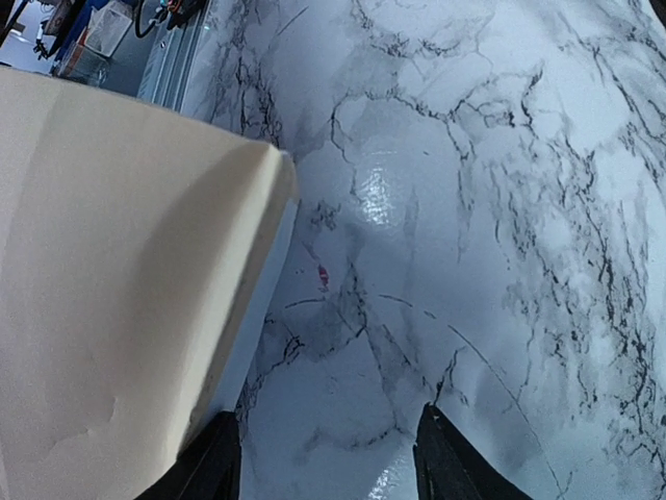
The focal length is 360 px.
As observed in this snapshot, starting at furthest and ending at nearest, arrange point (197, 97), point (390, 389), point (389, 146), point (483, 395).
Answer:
point (197, 97) → point (389, 146) → point (390, 389) → point (483, 395)

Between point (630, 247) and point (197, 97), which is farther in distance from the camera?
point (197, 97)

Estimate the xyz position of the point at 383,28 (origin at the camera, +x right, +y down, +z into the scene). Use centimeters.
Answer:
(3.1, -11.4, 16.2)

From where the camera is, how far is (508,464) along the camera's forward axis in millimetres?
94

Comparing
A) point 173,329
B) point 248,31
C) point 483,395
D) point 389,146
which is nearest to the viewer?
point 173,329

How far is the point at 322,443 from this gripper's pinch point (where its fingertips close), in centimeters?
5.4

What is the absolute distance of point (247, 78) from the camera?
22.4 centimetres

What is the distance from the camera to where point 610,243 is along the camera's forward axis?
90mm

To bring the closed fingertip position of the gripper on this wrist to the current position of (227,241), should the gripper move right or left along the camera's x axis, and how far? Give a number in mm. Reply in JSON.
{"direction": "left", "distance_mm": 24}

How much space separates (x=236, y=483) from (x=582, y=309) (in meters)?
0.118

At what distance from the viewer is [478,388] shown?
10.7 cm

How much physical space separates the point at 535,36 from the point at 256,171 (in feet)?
0.419

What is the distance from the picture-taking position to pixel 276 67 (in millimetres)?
207

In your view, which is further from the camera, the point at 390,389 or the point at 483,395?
the point at 390,389

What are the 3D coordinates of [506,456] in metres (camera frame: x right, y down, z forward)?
(0.061, 0.070, 0.095)

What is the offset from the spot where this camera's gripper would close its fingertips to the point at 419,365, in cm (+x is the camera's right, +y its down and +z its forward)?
(3.3, -0.9, 2.8)

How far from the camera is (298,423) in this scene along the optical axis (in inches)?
5.78

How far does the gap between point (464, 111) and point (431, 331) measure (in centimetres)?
8.6

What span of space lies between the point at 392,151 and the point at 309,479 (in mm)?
148

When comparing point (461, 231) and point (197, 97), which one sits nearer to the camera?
point (461, 231)

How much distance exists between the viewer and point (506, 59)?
0.120 meters

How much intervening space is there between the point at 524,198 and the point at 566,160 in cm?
2.1

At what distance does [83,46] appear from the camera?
1.740ft

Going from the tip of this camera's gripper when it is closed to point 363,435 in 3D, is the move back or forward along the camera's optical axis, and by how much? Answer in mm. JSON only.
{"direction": "forward", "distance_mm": 34}

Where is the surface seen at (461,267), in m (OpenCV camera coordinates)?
(0.048, 0.007, 0.120)

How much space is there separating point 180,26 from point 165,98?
12.1 cm

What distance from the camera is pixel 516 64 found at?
0.385 ft
